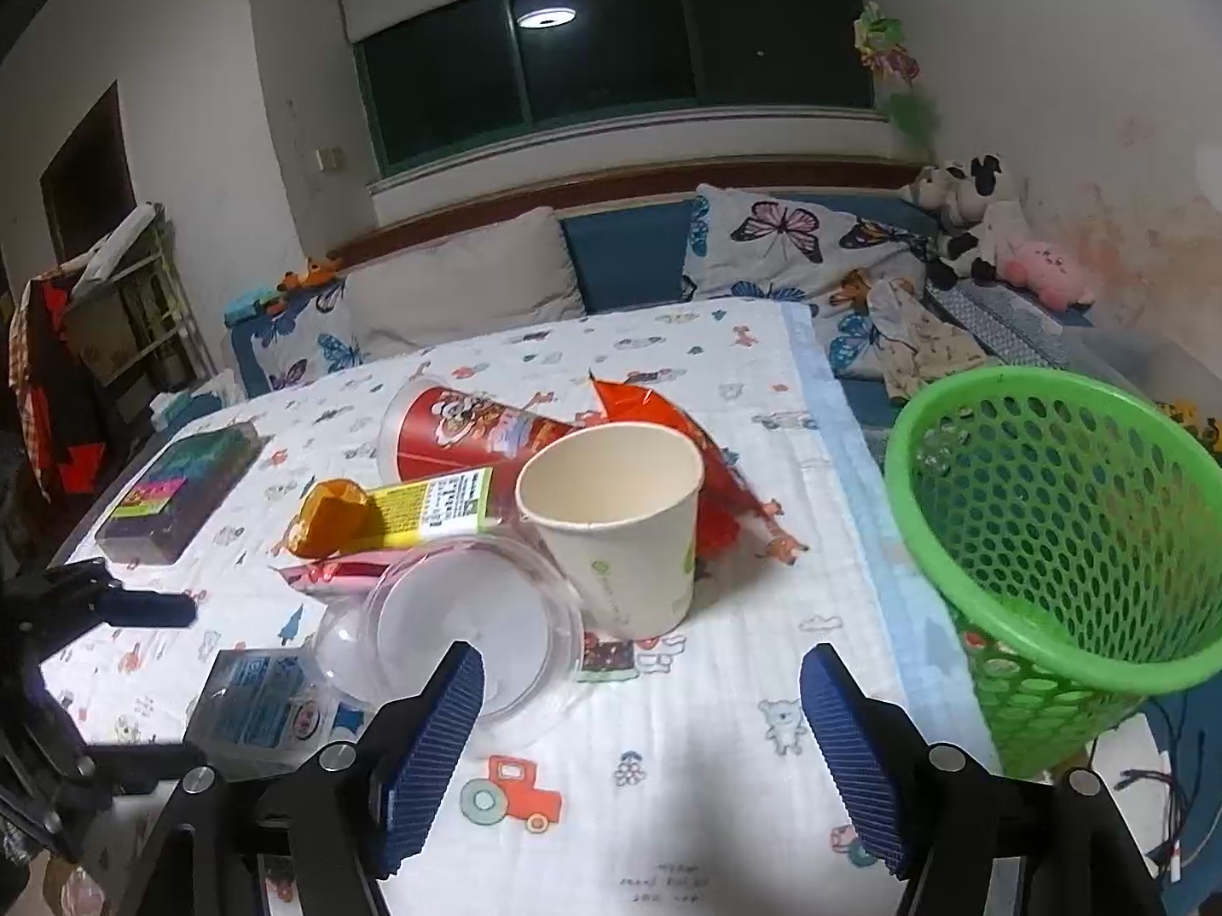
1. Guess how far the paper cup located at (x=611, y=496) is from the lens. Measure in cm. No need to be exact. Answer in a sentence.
The paper cup located at (x=611, y=496) appears at a camera distance of 24 cm.
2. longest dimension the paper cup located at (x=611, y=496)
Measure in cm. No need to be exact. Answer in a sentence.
The real-world length of the paper cup located at (x=611, y=496) comes to approximately 9 cm.
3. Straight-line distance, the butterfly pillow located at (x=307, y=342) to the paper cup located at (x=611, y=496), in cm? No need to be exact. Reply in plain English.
Straight-line distance, the butterfly pillow located at (x=307, y=342) to the paper cup located at (x=611, y=496): 144 cm.
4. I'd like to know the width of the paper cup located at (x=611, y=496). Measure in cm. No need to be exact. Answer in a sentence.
The width of the paper cup located at (x=611, y=496) is 6 cm.
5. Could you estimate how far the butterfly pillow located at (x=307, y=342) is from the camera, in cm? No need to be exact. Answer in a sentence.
The butterfly pillow located at (x=307, y=342) is at a depth of 122 cm.
